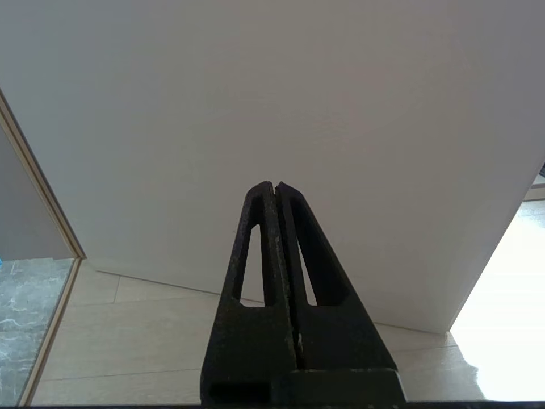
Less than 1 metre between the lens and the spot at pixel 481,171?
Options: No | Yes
Yes
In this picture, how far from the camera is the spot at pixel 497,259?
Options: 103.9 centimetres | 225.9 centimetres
103.9 centimetres
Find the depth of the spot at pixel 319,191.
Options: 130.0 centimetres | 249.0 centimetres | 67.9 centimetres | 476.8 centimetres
67.9 centimetres
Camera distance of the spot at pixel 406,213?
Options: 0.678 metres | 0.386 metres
0.678 metres
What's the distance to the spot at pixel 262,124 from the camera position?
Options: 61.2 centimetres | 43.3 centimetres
61.2 centimetres
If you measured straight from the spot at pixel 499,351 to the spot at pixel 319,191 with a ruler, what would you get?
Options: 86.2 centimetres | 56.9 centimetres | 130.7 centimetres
56.9 centimetres
